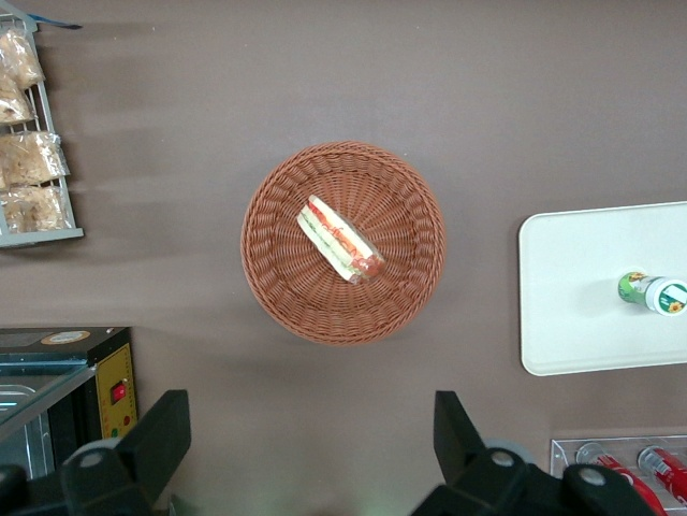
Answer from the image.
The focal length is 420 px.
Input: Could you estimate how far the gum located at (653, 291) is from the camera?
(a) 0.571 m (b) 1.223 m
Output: a
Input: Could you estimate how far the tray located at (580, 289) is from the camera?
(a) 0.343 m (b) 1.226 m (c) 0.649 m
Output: c
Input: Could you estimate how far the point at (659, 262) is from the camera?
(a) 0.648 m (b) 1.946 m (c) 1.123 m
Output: a
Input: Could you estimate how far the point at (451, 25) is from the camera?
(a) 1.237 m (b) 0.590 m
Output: b
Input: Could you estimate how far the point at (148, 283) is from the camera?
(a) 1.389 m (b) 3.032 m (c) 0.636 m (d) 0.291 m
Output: c
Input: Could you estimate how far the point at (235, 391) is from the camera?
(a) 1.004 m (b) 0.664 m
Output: b
